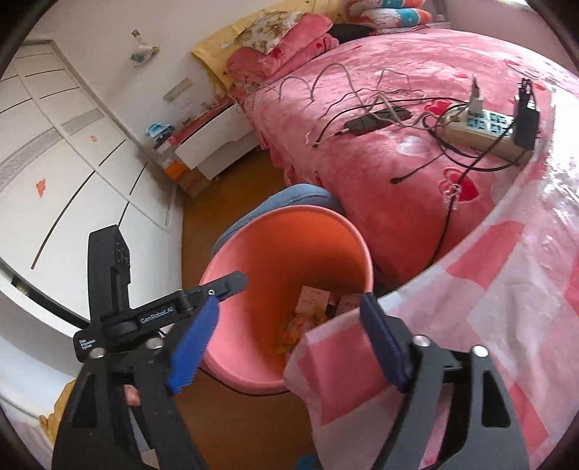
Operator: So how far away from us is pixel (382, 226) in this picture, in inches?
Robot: 11.2
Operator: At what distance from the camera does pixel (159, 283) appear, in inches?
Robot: 39.8
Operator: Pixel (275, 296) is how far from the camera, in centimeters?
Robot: 36.9
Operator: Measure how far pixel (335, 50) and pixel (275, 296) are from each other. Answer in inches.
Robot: 58.1
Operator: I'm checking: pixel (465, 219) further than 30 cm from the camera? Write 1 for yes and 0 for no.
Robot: 0
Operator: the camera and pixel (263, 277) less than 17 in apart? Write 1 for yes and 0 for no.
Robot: 1
